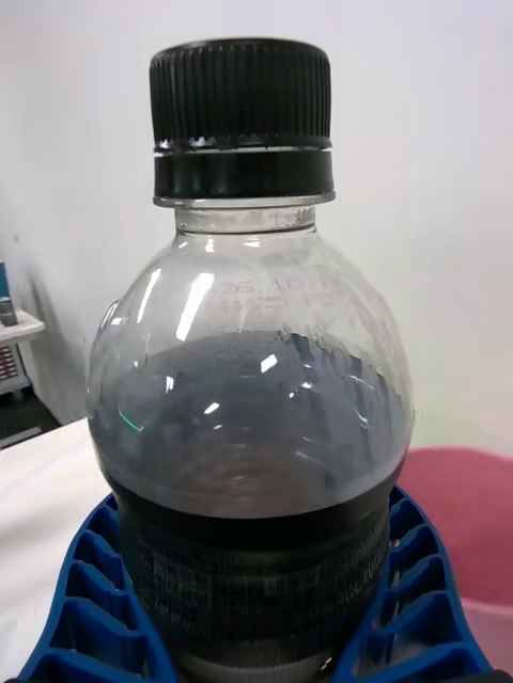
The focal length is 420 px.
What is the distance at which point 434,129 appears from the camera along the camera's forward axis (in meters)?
0.43

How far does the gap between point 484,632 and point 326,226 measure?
474 mm

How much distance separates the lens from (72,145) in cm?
120.9

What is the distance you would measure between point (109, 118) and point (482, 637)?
112.5cm

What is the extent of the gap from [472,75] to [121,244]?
930mm

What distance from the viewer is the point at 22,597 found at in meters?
0.54

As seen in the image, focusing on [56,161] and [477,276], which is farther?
[56,161]

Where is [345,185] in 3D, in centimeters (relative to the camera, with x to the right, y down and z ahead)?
(11.9, -20.4, 53.3)

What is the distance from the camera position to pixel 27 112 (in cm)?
144.1

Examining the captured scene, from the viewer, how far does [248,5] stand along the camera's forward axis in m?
0.57

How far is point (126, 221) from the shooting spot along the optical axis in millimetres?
1067

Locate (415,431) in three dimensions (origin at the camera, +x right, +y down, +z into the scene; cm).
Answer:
(21.7, 11.6, 55.7)

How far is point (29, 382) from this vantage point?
10.878ft

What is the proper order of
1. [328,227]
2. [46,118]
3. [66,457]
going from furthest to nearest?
[46,118], [66,457], [328,227]

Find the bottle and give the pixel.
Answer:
(251, 427)

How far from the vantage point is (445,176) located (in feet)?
1.43

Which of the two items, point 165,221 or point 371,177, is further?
point 165,221

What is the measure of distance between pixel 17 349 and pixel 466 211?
3.40m
